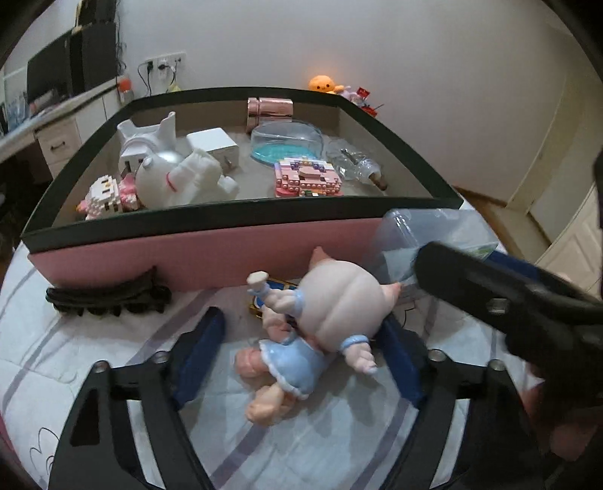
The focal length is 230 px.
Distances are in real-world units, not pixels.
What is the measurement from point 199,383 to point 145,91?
149.2 centimetres

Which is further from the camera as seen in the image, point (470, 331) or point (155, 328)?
point (470, 331)

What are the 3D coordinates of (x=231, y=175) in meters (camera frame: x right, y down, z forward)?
(-0.056, -0.063, 0.191)

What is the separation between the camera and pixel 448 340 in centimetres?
12.2

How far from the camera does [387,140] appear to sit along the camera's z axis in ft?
0.65

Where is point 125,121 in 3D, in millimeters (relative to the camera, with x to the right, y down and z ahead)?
(-151, -112, 141)

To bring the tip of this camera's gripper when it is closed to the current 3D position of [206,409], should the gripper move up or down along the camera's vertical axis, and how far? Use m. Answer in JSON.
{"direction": "down", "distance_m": 0.040}

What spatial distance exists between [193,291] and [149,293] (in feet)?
0.09

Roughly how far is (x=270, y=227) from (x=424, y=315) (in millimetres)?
116

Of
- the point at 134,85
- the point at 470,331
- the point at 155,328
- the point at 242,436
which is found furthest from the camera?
the point at 134,85

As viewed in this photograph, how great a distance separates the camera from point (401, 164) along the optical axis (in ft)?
0.60

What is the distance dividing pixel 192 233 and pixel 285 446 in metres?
0.10

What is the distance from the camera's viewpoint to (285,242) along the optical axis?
11.0cm

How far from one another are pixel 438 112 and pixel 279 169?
1.74 m

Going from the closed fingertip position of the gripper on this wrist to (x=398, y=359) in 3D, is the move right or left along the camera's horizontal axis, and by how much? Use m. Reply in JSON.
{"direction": "right", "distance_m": 0.041}

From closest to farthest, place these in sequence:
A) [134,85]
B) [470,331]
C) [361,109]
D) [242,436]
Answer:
[242,436] < [470,331] < [361,109] < [134,85]

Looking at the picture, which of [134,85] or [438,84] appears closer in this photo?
[134,85]

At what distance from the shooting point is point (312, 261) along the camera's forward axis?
0.12 metres

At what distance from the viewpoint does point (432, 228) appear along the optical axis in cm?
10.4

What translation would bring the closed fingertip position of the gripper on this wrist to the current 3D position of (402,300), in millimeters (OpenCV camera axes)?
(66, -2, 0)

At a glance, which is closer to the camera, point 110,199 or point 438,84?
point 110,199

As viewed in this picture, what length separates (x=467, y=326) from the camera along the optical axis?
0.424ft

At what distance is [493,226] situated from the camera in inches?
63.79

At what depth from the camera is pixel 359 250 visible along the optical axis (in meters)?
0.13

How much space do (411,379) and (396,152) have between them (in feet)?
0.62

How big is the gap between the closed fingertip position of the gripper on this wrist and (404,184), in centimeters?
14.1

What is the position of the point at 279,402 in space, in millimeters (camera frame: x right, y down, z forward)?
(-7, 61, 76)
